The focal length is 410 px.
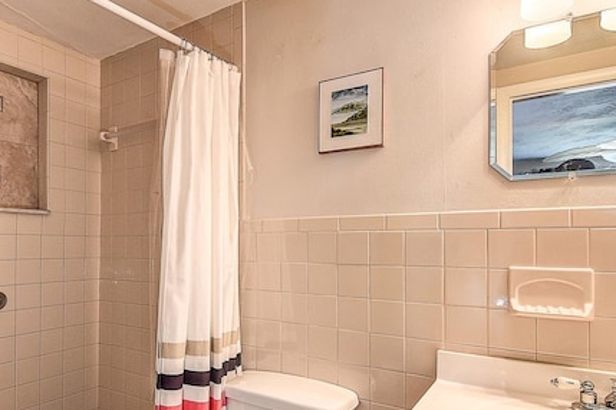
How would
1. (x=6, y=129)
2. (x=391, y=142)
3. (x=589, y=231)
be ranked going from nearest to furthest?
(x=589, y=231) < (x=391, y=142) < (x=6, y=129)

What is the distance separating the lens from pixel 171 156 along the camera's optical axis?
4.40 feet

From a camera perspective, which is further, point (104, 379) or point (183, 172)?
point (104, 379)

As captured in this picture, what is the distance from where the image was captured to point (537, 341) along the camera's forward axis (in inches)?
46.0

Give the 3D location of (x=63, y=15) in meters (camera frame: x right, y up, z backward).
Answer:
(-1.06, 0.82, -1.74)

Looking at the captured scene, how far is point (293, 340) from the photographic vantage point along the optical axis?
1.47m

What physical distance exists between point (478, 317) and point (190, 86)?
1158 millimetres

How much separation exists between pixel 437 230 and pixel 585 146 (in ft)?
1.32

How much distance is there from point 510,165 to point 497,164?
0.10 feet

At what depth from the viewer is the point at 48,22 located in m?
1.78

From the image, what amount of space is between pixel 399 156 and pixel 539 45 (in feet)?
1.47

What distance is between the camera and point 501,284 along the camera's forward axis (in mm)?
1212

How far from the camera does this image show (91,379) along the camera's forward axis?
194 cm

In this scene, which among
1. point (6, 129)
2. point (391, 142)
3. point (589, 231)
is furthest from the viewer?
point (6, 129)

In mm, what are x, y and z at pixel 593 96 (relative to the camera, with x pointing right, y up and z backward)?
(706, 264, -1185)

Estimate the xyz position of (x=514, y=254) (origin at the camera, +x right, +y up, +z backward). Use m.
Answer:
(0.55, -0.14, -1.20)

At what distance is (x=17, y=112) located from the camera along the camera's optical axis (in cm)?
179

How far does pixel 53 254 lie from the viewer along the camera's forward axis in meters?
1.83

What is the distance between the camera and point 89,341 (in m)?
1.96

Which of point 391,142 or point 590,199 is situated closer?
point 590,199

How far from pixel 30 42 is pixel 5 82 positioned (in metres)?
0.23

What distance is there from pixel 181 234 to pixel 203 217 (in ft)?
0.32

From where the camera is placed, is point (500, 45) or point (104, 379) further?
point (104, 379)
